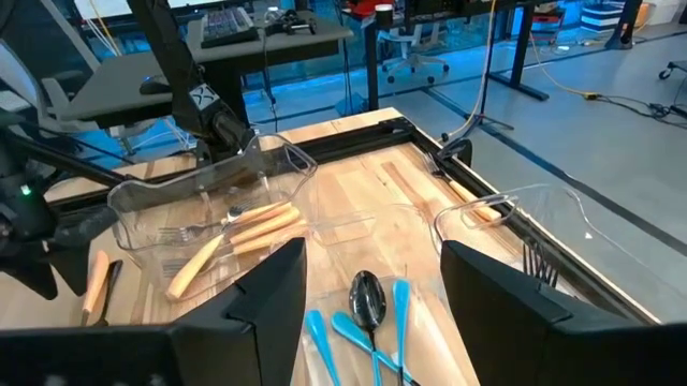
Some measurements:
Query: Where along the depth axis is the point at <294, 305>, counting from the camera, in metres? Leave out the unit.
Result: 0.084
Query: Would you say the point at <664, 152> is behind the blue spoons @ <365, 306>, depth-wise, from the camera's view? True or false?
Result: true
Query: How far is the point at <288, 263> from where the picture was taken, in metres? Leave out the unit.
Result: 0.084
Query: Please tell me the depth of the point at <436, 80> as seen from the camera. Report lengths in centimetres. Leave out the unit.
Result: 344.6
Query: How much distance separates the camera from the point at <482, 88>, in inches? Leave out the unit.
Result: 102.2
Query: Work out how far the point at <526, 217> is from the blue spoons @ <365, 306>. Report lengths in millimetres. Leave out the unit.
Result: 263
